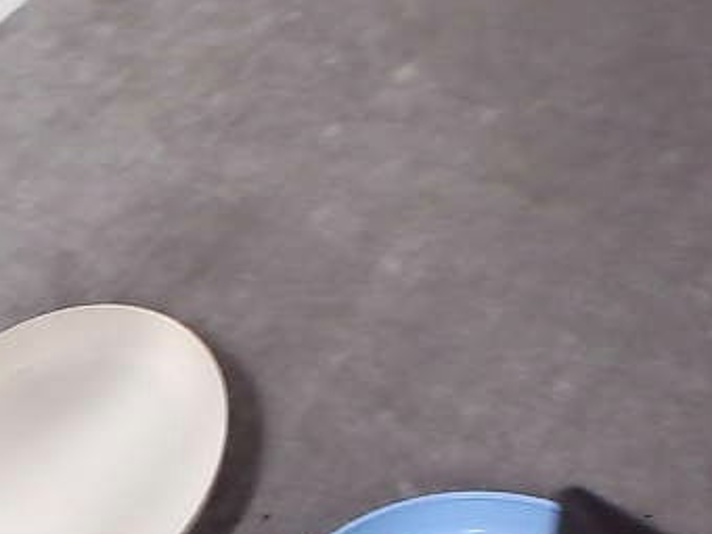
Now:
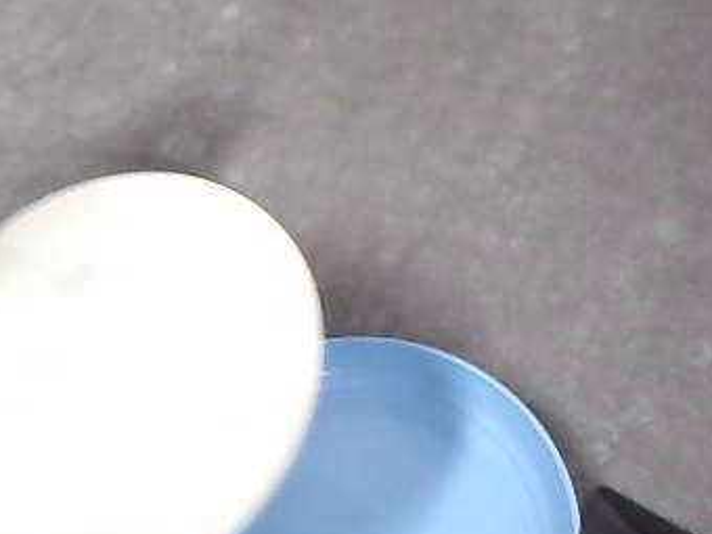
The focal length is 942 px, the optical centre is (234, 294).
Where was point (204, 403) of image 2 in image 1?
moved
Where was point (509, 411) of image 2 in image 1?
out of view
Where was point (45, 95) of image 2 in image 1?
[196, 148]
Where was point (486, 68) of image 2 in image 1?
[706, 165]
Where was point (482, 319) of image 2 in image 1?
[678, 486]
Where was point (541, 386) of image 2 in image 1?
out of view
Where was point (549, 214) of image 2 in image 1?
out of view
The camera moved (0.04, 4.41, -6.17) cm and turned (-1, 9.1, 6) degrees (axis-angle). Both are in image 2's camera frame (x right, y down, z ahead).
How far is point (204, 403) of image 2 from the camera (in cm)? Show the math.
Match in image 1: it moved, so can't triangulate
Depth by eye ≈ 39.0 cm
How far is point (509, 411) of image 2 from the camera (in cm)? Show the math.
Match in image 1: out of view, so can't triangulate
Depth by eye ≈ 42.5 cm
